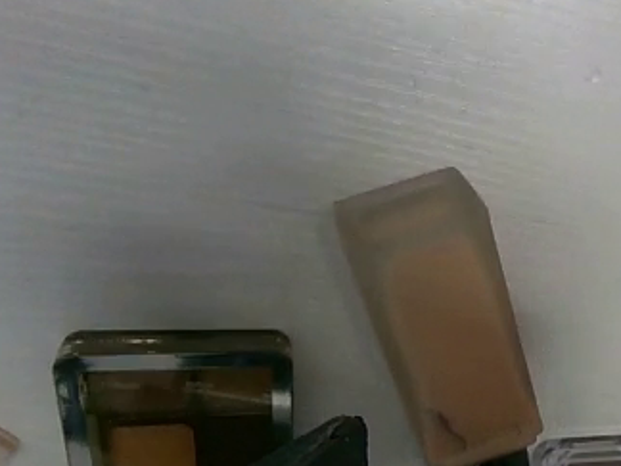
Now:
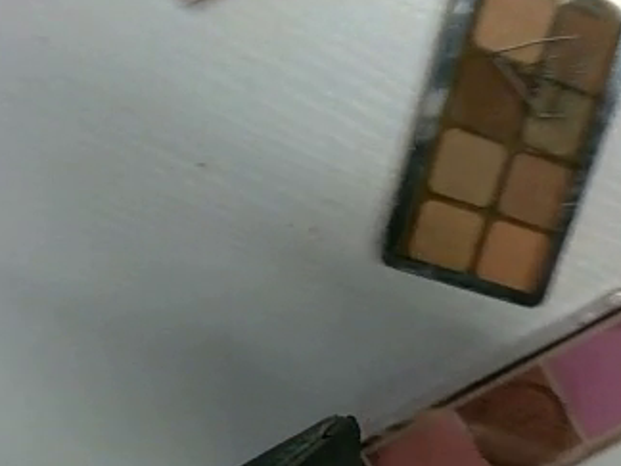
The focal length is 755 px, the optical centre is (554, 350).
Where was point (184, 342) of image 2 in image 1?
out of view
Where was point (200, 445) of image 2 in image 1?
out of view
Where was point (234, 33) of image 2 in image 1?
out of view
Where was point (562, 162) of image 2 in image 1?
out of view
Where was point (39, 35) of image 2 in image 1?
out of view
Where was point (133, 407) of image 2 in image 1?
out of view
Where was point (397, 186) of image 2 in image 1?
out of view
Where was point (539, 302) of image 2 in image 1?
out of view
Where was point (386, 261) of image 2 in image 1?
out of view
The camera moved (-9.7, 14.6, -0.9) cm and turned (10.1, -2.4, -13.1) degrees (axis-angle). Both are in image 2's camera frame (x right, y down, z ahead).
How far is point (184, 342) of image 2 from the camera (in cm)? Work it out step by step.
In image 1: out of view, so can't triangulate
Depth by eye ≈ 22.5 cm
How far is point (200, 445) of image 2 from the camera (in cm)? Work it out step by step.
In image 1: out of view, so can't triangulate
Depth by eye ≈ 23.8 cm
